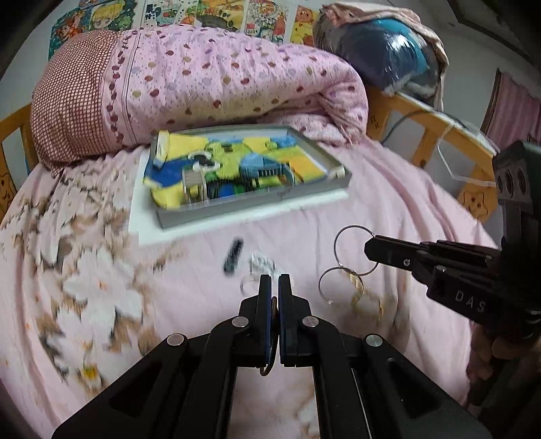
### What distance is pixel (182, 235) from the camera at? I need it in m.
0.253

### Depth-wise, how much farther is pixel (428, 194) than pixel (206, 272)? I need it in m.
0.193

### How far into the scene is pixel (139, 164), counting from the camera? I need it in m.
0.351

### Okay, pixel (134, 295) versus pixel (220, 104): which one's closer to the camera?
pixel (134, 295)

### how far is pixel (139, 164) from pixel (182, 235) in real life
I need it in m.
0.231

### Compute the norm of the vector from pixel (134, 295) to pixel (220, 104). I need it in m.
0.386

